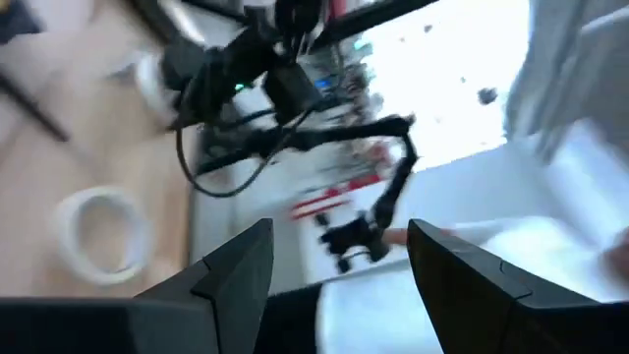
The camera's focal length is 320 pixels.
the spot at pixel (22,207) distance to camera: 27cm
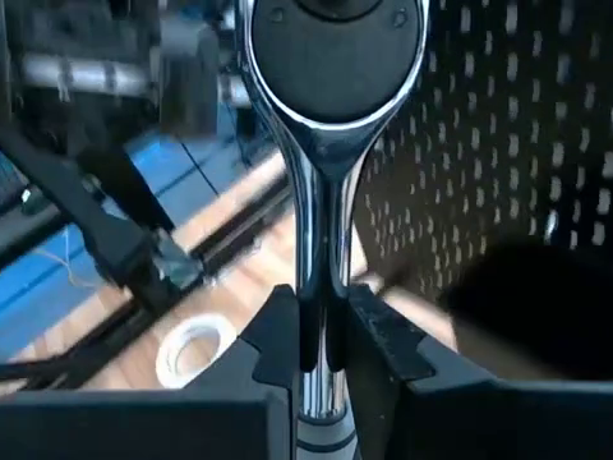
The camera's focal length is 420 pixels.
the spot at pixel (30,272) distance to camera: 255cm
